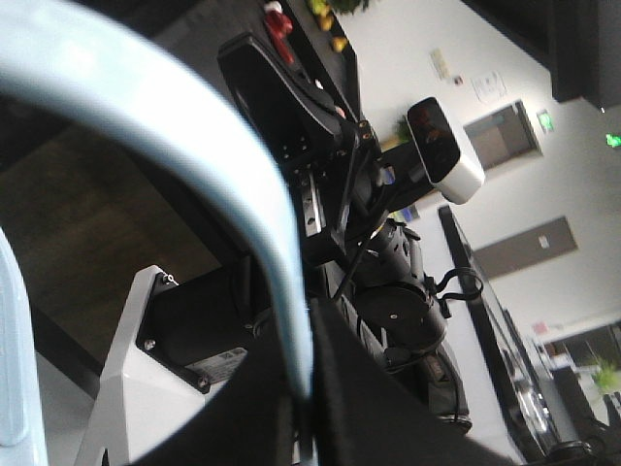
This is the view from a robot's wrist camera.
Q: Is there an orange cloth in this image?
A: No.
